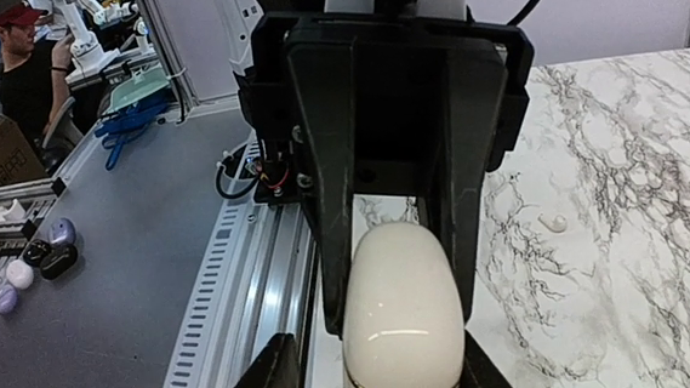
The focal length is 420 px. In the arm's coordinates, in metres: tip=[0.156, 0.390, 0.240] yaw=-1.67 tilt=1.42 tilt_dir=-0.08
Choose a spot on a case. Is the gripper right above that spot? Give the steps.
Case: at (403, 325)
Spot straight below the gripper: (371, 351)
Error right in the image ≈ 0.010 m
Error up in the image ≈ -0.010 m (measured in the arm's xy plane; from this camera angle, the point appears above the landing spot)
Image right, in the arm's axes = (cos(yaw), sin(yaw)) = (cos(-1.67), sin(-1.67)) = (-0.099, -0.995)
Image up, in the arm's axes = (-sin(yaw), cos(yaw)) = (0.995, -0.099)
Move = error right × image right + error up × image up = 0.010 × (-0.099, -0.995) + (-0.010) × (0.995, -0.099) = (-0.011, -0.009) m
Target = tip + move = (0.156, 0.390) + (-0.011, -0.009) = (0.145, 0.381) m
Length of the move = √((-0.011)² + (-0.009)²) = 0.014 m
Lined up (within 0.02 m)? 0.014 < 0.02, so yes
